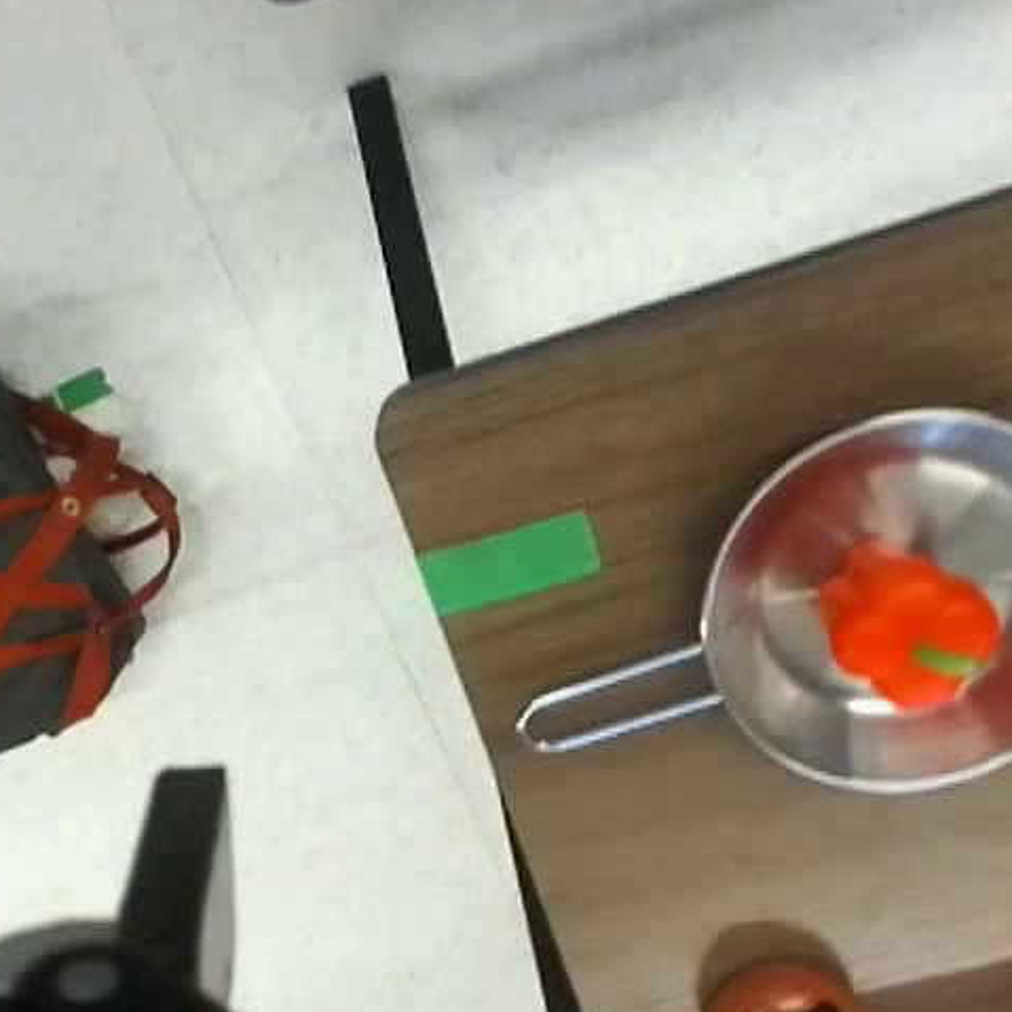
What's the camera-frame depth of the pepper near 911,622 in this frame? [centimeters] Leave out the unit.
50.8
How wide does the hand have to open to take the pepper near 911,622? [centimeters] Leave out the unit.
5.6
